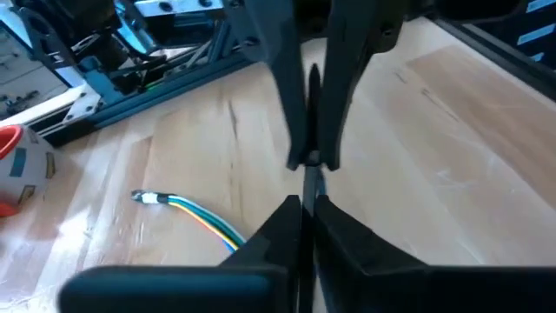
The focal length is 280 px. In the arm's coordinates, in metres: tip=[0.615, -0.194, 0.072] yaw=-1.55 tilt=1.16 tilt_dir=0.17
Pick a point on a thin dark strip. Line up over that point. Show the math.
Thin dark strip: at (310, 177)
Spot straight below the gripper: (305, 207)
Gap right in the image ≈ 0.006 m
Gap up in the image ≈ 0.001 m
Image right, in the arm's axes = (cos(yaw), sin(yaw)) = (cos(-1.55), sin(-1.55)) = (0.021, -1.000)
Image up, in the arm's axes = (-sin(yaw), cos(yaw)) = (1.000, 0.021)
Move = gap right × image right + gap up × image up = 0.006 × (0.021, -1.000) + 0.001 × (1.000, 0.021) = (0.001, -0.006) m
Target = tip + move = (0.615, -0.194) + (0.001, -0.006) = (0.616, -0.200) m
Length of the move = √(0.001² + (-0.006)²) = 0.006 m
Lined up before moving (within 0.02 m)? 0.006 < 0.02, so yes
